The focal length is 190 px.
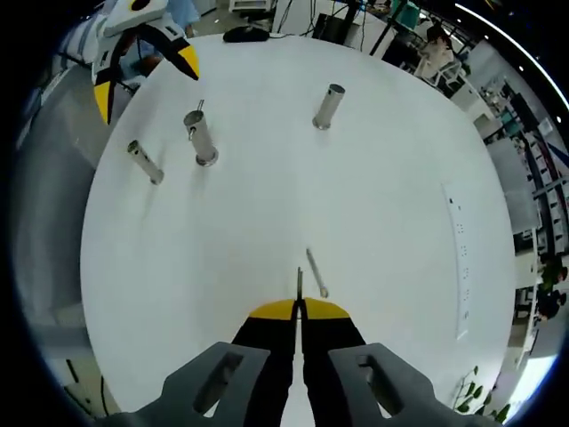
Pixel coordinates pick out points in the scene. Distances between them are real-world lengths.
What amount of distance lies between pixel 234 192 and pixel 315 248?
98 millimetres

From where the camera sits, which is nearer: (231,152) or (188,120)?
(188,120)

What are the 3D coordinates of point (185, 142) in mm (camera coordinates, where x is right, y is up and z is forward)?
(-132, 89, 186)

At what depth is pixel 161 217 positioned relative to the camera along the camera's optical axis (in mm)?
158

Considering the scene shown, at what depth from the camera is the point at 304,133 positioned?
22.0cm

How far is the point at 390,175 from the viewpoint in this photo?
232mm

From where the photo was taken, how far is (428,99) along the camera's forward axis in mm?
375

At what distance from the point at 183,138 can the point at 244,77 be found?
14.9cm

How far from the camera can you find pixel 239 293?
156 millimetres

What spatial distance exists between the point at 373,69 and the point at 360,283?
0.490 meters

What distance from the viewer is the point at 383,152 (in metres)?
0.242

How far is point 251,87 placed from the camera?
23.1 cm

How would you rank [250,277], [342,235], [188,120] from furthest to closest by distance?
[342,235]
[250,277]
[188,120]

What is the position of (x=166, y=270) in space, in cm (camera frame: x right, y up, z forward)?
(-12.4, -5.3, 14.6)

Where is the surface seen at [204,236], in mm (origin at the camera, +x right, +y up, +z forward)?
(-87, -19, 164)

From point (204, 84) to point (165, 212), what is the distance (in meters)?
0.213

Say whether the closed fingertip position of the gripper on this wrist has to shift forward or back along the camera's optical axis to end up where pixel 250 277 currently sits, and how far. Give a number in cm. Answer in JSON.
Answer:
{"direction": "forward", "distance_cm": 3.7}

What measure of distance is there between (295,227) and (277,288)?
6.2 centimetres

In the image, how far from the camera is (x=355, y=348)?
0.174 feet

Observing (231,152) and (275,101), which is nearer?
(231,152)

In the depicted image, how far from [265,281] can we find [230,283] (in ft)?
0.106

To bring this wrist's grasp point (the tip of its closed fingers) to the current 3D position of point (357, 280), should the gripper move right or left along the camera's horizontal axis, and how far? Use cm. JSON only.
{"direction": "right", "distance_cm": 6.2}

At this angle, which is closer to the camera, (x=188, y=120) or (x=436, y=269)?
(x=188, y=120)

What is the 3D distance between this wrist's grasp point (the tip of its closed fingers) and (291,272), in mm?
47

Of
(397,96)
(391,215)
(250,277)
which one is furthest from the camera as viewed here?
(397,96)

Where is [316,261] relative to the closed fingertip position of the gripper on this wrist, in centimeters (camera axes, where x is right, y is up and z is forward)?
(1.7, 1.7, 5.3)

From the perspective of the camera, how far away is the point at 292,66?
269mm
